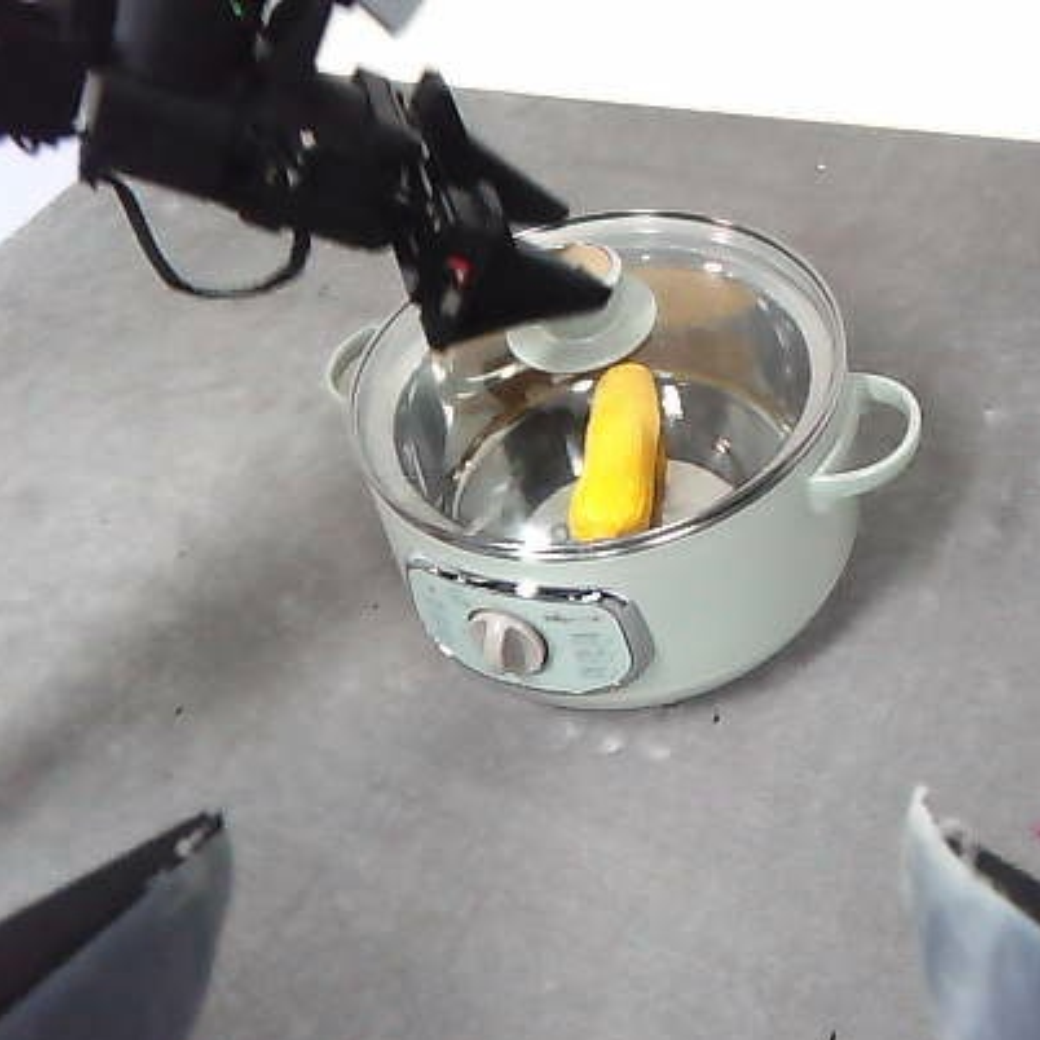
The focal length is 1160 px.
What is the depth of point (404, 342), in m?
0.609
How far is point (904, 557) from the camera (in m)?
0.623
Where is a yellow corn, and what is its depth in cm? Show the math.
Pixel: (622, 446)
Edge pixels: (585, 447), (664, 464)
Size in pixels = √((664 − 585)² + (464 − 447)²) = 81 px
Actual size ≈ 4.4 cm
Depth = focal length × actual size / size in pixels = 1160 × 4.4 / 81 = 63.0 cm
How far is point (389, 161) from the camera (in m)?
0.434
